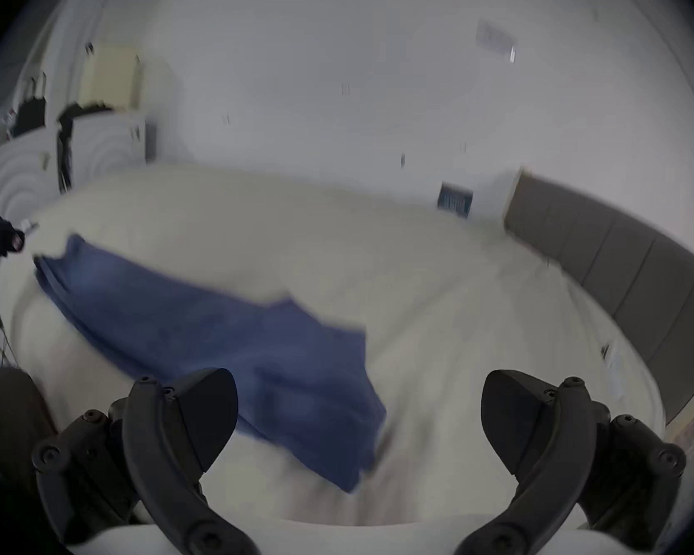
1. Give me the depth of pixel [417, 371]. In cm, please. Reply in plain English.
The camera is 27.2 cm from pixel [417, 371].
2. Give me the depth of pixel [280, 87]. In cm, please. Reply in plain English.
The camera is 90.1 cm from pixel [280, 87].
3. Give me the depth of pixel [373, 287]. In cm, please. Reply in plain English.
The camera is 39.9 cm from pixel [373, 287].
4. Give me the depth of pixel [494, 102]. In cm, please. Reply in plain English.
The camera is 78.9 cm from pixel [494, 102].
5. Give me the depth of pixel [438, 359]. In cm, please. Reply in plain English.
The camera is 29.0 cm from pixel [438, 359].
